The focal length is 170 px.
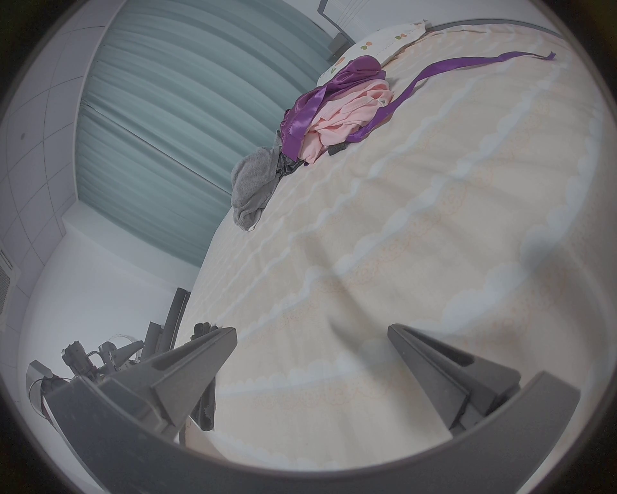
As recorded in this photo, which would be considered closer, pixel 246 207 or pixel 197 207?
pixel 246 207

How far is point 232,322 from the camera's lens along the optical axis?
0.893 ft

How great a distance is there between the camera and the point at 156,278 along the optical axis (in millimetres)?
1953

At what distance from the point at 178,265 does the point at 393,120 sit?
309.3cm

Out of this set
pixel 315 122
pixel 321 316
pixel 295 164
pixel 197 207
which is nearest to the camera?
pixel 321 316

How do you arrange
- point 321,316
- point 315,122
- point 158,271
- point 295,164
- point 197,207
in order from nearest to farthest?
point 321,316
point 315,122
point 295,164
point 197,207
point 158,271

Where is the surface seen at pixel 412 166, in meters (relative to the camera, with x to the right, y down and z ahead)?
(0.092, -0.072, 0.124)

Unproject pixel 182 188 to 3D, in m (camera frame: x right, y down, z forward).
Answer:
(-1.403, -0.656, 1.523)

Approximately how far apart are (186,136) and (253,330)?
1.82 m

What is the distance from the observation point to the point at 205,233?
2027mm

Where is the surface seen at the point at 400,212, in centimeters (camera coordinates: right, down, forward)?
(7.2, -2.7, 11.8)

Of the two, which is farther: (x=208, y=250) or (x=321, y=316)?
(x=208, y=250)

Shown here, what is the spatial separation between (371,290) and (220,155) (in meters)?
1.77

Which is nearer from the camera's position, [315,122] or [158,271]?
[315,122]

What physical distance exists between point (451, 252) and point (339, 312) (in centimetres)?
8.8

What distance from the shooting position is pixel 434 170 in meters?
0.10

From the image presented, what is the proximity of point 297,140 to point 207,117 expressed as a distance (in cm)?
148.0

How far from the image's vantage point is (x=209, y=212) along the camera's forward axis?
179.6cm

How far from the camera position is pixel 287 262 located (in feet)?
0.70

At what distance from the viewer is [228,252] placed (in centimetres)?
55.9

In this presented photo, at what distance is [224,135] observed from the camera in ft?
4.00

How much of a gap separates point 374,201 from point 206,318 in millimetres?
534

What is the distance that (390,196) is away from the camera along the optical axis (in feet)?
0.43
